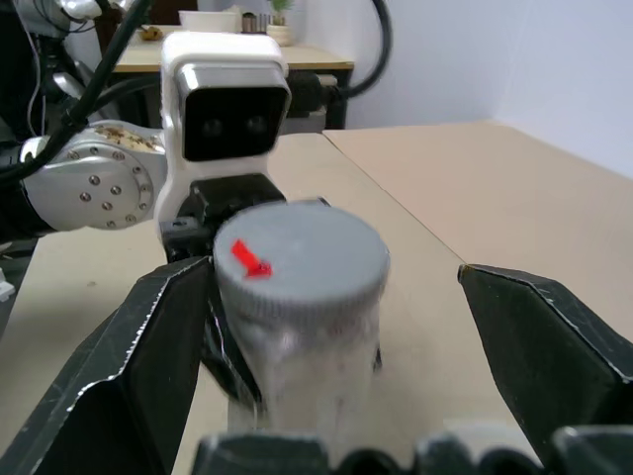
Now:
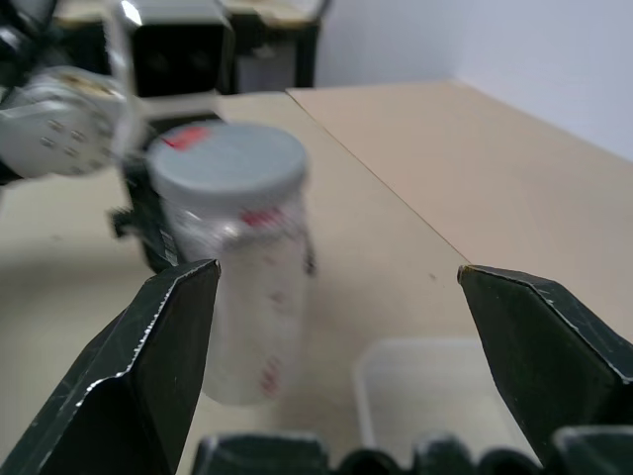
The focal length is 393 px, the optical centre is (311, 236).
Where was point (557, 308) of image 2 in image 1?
on the gripper
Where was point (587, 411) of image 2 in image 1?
on the gripper
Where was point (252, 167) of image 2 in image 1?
[316, 246]
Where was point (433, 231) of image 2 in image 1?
hidden
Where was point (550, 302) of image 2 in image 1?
on the gripper
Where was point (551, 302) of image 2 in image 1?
on the gripper
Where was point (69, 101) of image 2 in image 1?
[111, 156]
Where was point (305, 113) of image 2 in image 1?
[342, 155]
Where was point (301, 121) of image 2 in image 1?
[338, 163]
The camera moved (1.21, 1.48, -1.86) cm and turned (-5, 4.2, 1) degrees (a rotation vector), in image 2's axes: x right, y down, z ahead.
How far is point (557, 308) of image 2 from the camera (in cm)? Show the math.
Match in image 1: it moves with the camera, so can't triangulate
Estimated depth ~ 6.8 cm
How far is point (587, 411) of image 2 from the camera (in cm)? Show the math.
Match in image 1: it moves with the camera, so can't triangulate
Estimated depth ~ 6.1 cm
